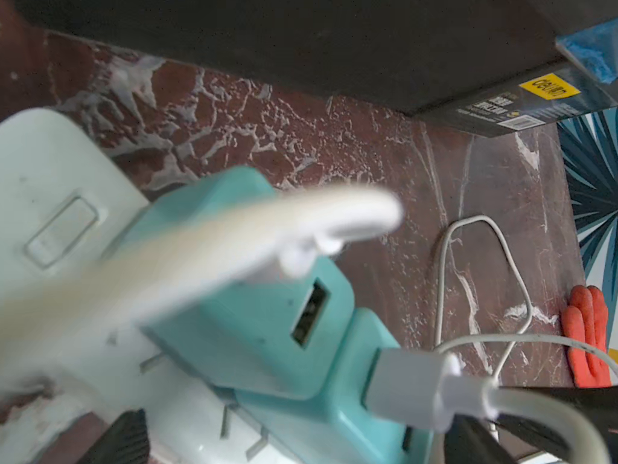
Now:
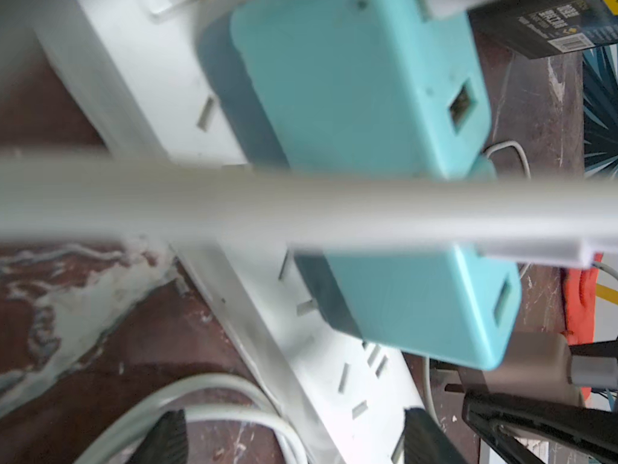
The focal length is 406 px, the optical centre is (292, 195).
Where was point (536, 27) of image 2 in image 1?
[478, 115]
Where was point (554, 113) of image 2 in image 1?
[531, 182]
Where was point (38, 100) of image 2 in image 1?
out of view
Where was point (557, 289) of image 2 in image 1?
[562, 362]
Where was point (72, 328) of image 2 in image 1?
out of view
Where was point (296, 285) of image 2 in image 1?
[212, 405]
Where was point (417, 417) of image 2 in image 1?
on the gripper
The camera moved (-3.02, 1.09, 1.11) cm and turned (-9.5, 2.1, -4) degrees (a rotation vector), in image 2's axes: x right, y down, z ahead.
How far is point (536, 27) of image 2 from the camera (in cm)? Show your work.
Same point in image 1: (478, 115)
Lens distortion: small, but non-square pixels can throw off triangulation
Depth by eye ~ 23.6 cm
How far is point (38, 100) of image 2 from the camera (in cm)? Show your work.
Same point in image 1: out of view, so can't triangulate
Depth by eye ~ 8.8 cm
